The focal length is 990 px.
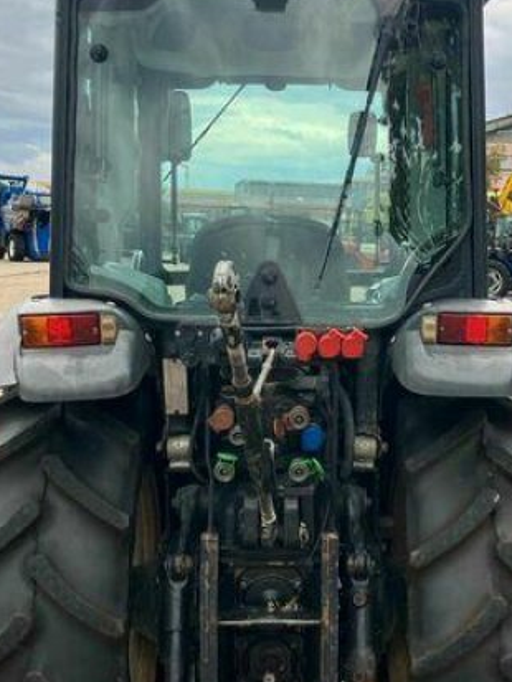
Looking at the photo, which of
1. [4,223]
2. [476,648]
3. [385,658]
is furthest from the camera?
[4,223]

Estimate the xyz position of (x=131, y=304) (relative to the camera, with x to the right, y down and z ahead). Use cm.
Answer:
(-31, -9, 253)

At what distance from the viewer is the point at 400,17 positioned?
254 cm

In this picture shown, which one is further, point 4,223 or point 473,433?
point 4,223

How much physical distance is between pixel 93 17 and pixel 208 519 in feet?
4.23

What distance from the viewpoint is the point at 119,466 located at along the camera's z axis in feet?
7.79

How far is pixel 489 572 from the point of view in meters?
2.14

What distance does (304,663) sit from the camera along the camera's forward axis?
2.33m

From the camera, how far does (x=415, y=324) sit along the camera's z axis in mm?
2392

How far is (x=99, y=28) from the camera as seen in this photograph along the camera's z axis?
2586mm

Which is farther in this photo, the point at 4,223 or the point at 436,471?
the point at 4,223

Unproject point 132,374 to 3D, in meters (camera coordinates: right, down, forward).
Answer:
(-0.28, 0.08, 2.31)

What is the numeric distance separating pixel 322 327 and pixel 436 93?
0.70m

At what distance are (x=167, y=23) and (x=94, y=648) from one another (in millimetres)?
1553

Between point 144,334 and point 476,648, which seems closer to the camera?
point 476,648

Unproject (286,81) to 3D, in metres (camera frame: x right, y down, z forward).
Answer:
(0.08, -0.68, 2.67)

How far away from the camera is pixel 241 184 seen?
2.73 meters

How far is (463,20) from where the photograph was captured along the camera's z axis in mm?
2502

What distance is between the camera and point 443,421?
96.3 inches

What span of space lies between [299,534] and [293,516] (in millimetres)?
48

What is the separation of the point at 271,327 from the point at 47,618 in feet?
2.86

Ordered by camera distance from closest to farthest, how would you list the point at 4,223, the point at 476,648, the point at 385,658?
the point at 476,648 → the point at 385,658 → the point at 4,223

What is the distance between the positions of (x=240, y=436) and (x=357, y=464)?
12.1 inches
